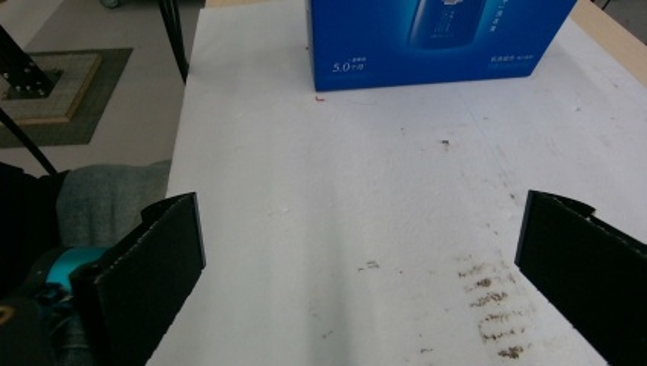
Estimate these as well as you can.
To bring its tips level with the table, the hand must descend 5.6 in.
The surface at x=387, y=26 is 2.9 in above the table.
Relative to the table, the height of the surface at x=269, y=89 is 0.0 in.
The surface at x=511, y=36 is 2.1 in above the table.
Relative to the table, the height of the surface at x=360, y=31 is 2.7 in.
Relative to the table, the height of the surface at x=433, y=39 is 2.2 in.
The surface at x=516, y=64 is 0.7 in above the table.
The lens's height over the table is 9.4 in.
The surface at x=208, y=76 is 0.0 in above the table.
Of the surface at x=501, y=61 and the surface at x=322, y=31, the surface at x=501, y=61 is lower.
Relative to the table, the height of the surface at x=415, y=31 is 2.6 in.
